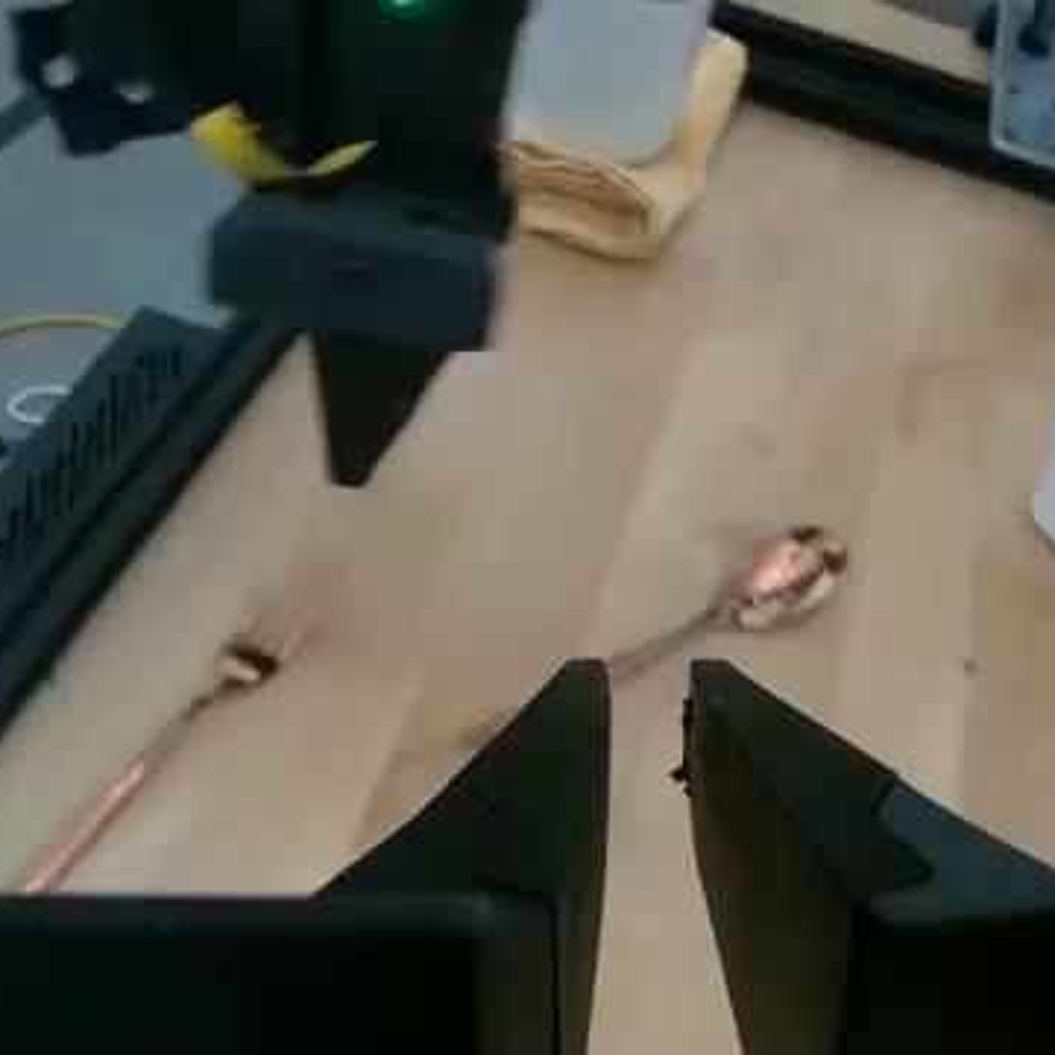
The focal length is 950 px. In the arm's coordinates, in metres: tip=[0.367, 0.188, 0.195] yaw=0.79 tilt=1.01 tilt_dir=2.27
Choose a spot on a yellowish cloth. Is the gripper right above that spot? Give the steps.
Yellowish cloth: at (608, 206)
Spot straight below the gripper: (520, 1030)
Gap right in the picture ≈ 0.028 m
Gap up in the picture ≈ 0.349 m
Picture right, in the arm's axes = (cos(yaw), sin(yaw)) = (cos(0.79), sin(0.79)) = (0.704, 0.710)
Picture up, in the arm's axes = (-sin(yaw), cos(yaw)) = (-0.710, 0.704)
Move = gap right × picture right + gap up × picture up = 0.028 × (0.704, 0.710) + 0.349 × (-0.710, 0.704) = (-0.228, 0.266) m
New position = tip + move = (0.367, 0.188) + (-0.228, 0.266) = (0.139, 0.454) m
Distance to move = √((-0.228)² + 0.266²) = 0.350 m
Lined up (within 0.02 m)? 0.350 ≥ 0.02, so no
